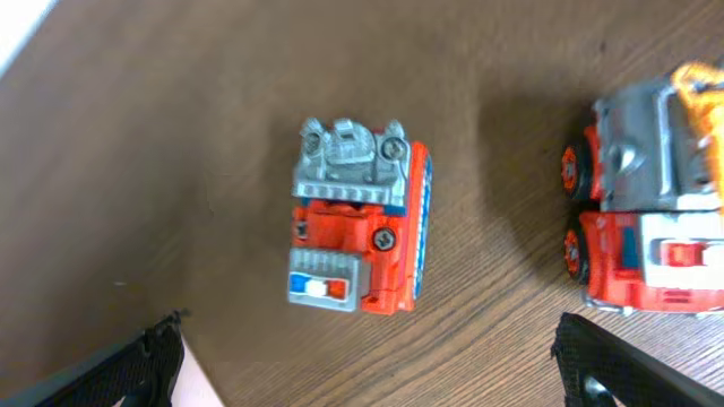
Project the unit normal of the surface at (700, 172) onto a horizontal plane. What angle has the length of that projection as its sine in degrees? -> around 36°
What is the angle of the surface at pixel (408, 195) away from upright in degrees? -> around 10°
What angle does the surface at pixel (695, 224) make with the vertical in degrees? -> around 81°
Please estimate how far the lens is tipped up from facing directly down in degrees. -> around 16°
